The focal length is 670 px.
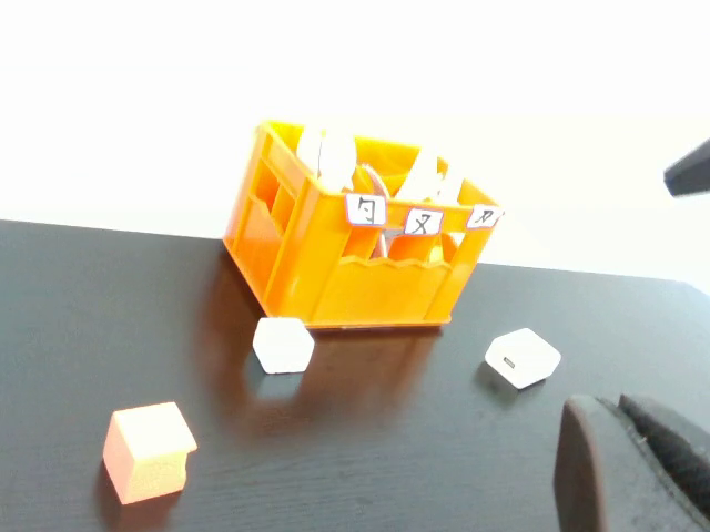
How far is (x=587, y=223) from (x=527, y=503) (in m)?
0.527

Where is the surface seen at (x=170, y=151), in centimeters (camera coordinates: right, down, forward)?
(-16.3, -11.3, 60.7)

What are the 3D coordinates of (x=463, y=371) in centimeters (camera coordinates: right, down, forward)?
(10.6, 9.1, 63.1)

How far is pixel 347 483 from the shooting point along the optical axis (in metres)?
0.455

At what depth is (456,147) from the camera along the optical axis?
0.762 meters

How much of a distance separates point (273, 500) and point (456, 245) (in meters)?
0.319

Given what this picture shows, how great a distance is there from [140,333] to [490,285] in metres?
0.457

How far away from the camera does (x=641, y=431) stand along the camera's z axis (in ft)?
0.314

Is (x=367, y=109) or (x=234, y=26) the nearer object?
(x=234, y=26)

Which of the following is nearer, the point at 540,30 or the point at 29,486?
the point at 29,486

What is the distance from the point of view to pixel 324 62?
2.093 ft

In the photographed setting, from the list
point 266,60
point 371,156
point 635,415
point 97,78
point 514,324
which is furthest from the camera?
point 514,324

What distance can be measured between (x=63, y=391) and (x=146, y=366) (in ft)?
0.202

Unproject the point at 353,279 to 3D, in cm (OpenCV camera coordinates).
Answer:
(0.2, 0.3, 58.6)

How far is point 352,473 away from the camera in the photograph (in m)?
0.465

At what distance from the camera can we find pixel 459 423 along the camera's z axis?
559 mm

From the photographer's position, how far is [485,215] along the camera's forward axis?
2.011ft

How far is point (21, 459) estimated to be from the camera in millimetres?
381

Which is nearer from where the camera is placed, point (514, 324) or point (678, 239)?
point (514, 324)

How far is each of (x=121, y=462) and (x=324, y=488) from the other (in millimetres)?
134

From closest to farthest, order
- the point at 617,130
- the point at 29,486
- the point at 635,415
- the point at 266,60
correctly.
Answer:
the point at 635,415 < the point at 29,486 < the point at 266,60 < the point at 617,130

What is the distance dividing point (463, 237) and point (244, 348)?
0.772 feet

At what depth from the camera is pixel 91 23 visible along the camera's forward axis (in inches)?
20.83
